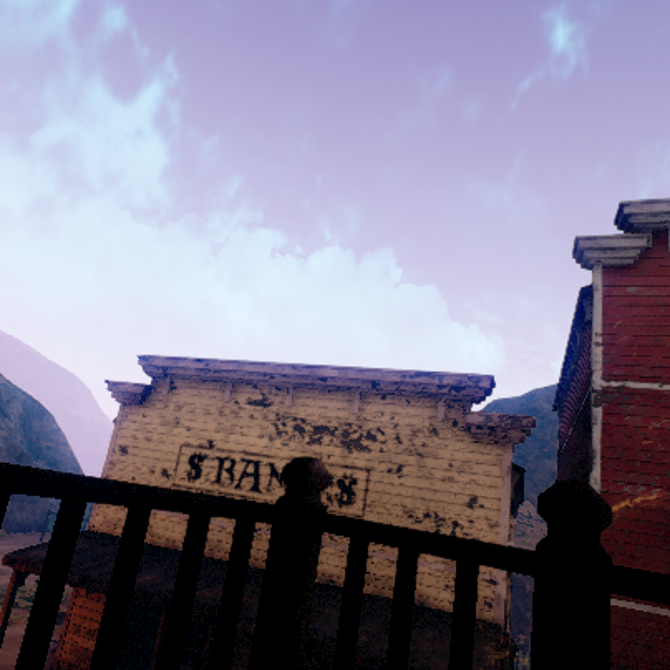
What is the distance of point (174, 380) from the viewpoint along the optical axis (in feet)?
45.9

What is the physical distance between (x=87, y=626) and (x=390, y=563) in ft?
25.3

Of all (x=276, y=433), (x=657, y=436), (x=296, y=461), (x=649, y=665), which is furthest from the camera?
(x=276, y=433)

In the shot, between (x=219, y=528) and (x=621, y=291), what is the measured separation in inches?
402

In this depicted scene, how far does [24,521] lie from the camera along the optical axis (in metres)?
38.7

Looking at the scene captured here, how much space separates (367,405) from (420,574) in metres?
3.66

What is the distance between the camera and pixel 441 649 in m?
8.60

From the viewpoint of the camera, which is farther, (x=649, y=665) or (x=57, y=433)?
(x=57, y=433)

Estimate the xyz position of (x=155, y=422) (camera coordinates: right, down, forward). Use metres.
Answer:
(-4.78, 2.33, 13.71)

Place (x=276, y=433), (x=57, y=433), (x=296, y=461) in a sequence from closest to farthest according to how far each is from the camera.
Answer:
(x=296, y=461) < (x=276, y=433) < (x=57, y=433)

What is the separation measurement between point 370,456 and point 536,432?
48498mm

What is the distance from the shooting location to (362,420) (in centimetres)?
1200

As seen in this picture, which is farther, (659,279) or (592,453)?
(659,279)

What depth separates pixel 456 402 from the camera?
11507 millimetres

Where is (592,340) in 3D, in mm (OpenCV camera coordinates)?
(5241, 150, 11178)

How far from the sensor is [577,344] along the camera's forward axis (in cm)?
1350

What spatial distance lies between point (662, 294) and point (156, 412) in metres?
12.0

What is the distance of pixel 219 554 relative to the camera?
39.1 ft

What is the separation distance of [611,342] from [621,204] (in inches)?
117

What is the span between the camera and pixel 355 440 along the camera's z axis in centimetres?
1190

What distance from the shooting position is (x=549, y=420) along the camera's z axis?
56.6 metres

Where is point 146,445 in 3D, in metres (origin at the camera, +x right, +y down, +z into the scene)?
(-4.95, 2.92, 13.55)

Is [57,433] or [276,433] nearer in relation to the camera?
[276,433]
